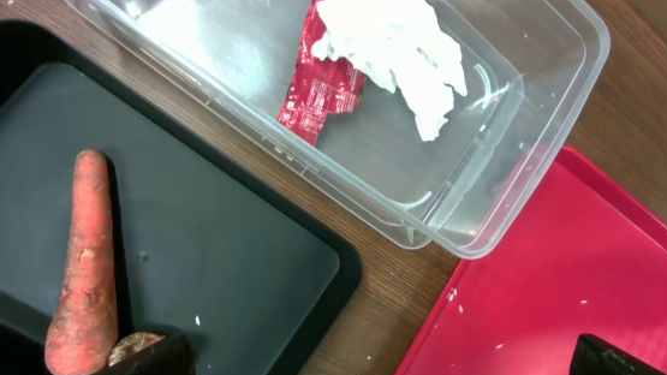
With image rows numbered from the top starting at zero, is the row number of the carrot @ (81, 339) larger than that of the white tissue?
yes

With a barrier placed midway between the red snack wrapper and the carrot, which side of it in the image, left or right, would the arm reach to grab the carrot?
left

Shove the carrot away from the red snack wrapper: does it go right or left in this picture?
left

